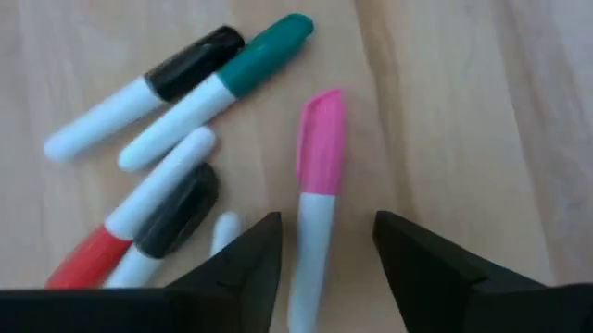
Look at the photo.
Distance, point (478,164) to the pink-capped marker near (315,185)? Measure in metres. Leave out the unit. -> 0.061
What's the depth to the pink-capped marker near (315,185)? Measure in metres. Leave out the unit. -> 0.106
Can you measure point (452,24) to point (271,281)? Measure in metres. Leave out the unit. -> 0.113
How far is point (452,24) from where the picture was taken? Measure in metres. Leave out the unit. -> 0.113
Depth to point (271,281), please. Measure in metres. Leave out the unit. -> 0.084
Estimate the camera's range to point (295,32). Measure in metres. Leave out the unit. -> 0.110
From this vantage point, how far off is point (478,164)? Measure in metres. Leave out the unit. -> 0.110
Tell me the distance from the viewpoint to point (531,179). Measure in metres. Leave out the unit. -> 0.108
